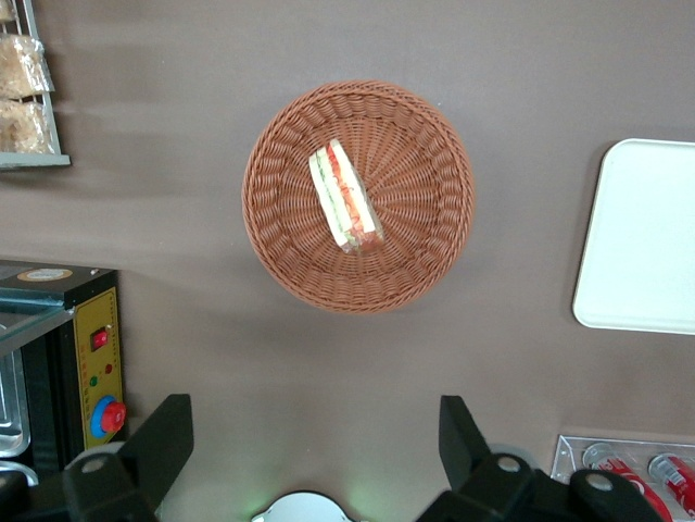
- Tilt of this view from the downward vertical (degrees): 13 degrees
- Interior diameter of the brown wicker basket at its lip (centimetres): 27 cm
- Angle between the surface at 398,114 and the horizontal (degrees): 65 degrees
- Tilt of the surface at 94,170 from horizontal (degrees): 0 degrees
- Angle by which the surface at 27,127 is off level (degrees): 20 degrees
